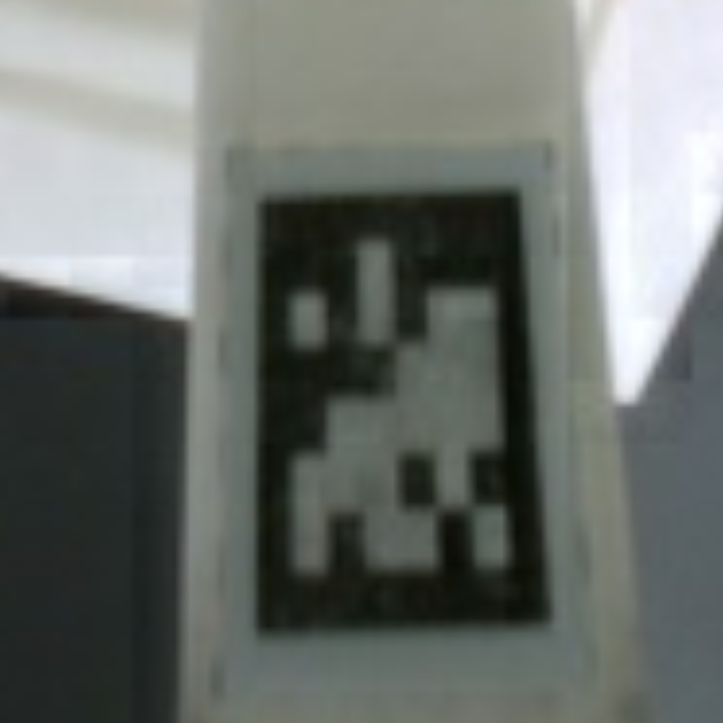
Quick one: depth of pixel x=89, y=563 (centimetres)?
25.5
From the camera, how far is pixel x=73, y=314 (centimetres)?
21.3
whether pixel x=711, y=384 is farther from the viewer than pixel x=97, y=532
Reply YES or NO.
NO
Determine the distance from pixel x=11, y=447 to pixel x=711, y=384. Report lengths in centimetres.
12.9
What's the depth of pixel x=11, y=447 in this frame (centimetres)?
23.4
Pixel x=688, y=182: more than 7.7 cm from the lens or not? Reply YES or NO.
YES
